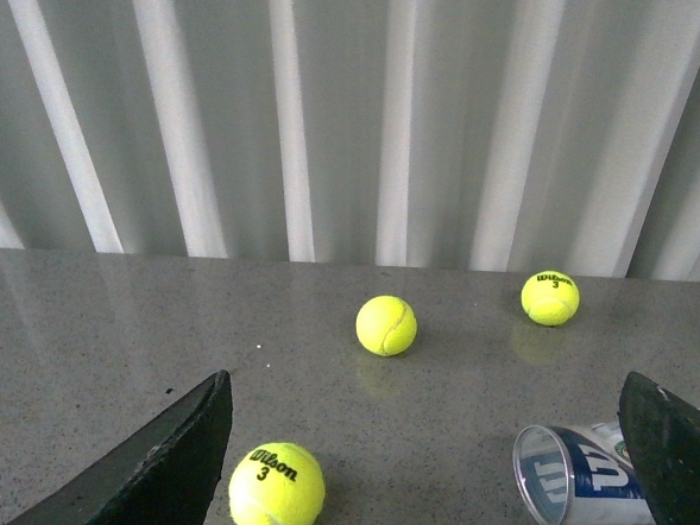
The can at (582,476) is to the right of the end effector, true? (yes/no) yes
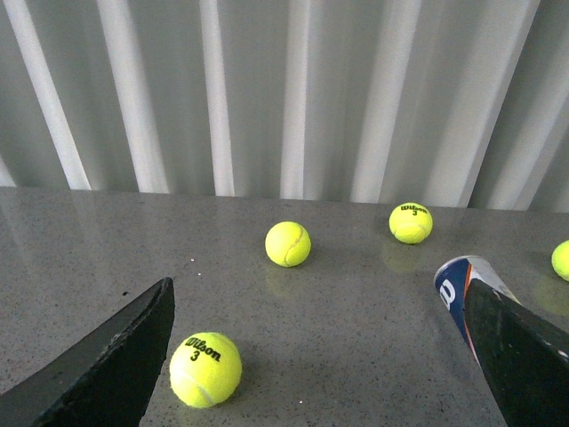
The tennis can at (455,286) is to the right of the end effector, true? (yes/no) yes
